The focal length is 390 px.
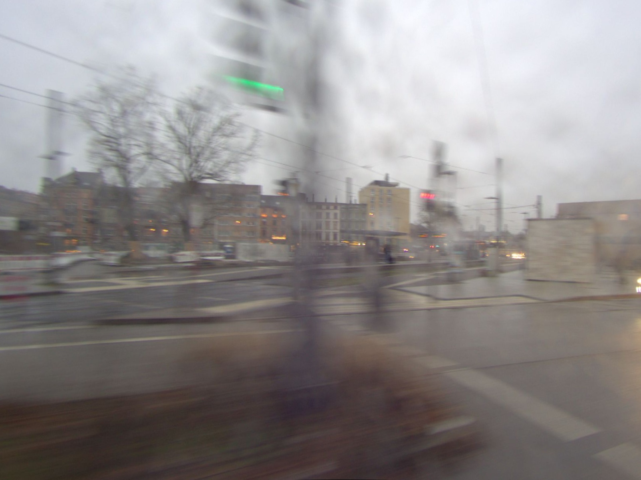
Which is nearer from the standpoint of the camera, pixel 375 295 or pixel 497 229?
pixel 375 295

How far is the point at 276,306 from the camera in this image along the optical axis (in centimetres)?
1009

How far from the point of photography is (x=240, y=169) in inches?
1975

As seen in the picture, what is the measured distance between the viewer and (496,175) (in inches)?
970

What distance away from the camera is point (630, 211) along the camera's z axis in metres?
45.4

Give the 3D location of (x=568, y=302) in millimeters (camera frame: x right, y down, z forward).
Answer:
(11385, 2775, 17428)

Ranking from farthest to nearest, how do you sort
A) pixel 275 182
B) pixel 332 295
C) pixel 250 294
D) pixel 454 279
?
pixel 454 279
pixel 250 294
pixel 275 182
pixel 332 295

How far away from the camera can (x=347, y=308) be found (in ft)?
32.4

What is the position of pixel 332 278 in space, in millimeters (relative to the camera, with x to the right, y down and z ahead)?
(93, 285, 3018)

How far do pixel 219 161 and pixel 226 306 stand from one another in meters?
38.5

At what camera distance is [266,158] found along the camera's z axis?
11562 mm

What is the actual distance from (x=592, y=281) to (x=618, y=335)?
41.4 feet

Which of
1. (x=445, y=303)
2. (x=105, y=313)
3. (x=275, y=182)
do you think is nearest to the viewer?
(x=105, y=313)

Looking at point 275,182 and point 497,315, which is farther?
point 275,182

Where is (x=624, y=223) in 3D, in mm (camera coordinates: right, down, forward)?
(31175, -1650, 38579)

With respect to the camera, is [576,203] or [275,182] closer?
[275,182]

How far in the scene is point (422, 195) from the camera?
36.7 ft

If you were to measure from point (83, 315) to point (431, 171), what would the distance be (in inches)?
373

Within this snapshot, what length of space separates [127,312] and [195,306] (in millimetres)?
1878

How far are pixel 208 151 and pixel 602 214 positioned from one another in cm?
4928

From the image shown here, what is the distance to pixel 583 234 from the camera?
17119 millimetres

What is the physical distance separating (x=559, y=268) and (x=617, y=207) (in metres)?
38.5

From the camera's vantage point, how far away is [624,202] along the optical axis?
45.7 metres
